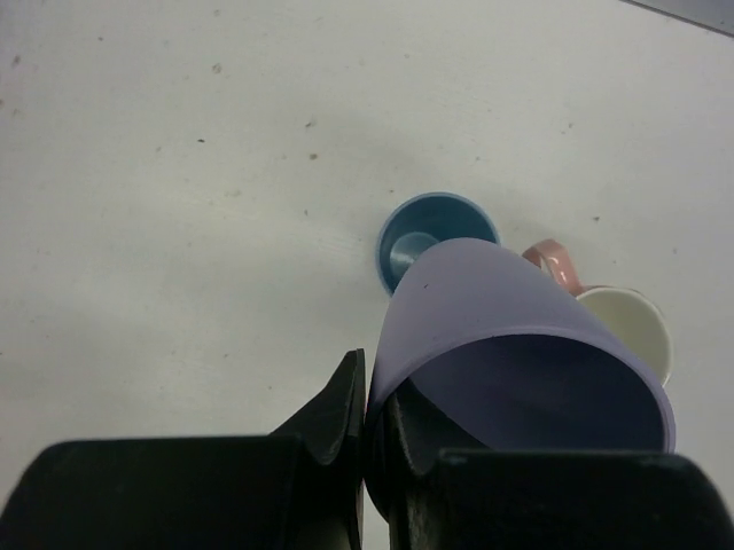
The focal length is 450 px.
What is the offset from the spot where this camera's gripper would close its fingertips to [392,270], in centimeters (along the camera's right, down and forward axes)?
(1.5, -2.7, 22.3)

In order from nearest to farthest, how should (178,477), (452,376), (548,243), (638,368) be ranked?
(178,477), (638,368), (452,376), (548,243)

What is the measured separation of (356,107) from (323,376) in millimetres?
227

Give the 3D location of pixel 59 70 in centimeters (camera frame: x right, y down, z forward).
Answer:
(-25.7, -17.2, 36.2)

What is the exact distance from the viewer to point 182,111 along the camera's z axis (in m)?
0.368

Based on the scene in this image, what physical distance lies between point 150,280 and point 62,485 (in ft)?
1.245

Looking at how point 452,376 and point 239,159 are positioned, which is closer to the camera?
point 452,376

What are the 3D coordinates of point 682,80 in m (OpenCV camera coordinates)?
(0.265, -0.174, 0.385)

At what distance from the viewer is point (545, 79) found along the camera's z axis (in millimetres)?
379

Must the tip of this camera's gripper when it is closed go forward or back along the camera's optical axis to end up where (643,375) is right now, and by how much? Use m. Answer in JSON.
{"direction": "back", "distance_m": 0.049}

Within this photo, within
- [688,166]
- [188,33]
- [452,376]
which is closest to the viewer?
[452,376]

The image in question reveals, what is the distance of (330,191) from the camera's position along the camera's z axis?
1.232 ft

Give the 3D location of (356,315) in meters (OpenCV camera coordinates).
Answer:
(-0.017, 0.028, 0.381)

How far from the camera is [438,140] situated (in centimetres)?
37.7

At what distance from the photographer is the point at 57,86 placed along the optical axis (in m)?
0.362

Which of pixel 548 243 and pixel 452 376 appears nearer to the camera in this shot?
pixel 452 376

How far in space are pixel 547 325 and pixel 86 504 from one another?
0.087 metres

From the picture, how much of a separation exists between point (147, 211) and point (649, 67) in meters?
0.443

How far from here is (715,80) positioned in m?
0.387

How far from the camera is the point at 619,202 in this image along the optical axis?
1.271ft

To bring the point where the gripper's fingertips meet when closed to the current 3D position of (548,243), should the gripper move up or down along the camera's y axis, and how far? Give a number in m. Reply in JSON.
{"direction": "up", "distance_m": 0.043}

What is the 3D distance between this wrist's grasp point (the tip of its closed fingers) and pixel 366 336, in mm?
235

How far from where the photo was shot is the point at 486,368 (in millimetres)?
166

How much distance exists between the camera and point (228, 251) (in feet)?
1.228

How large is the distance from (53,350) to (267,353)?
0.585ft

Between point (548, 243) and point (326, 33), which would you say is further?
point (326, 33)

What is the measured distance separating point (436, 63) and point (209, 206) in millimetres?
223
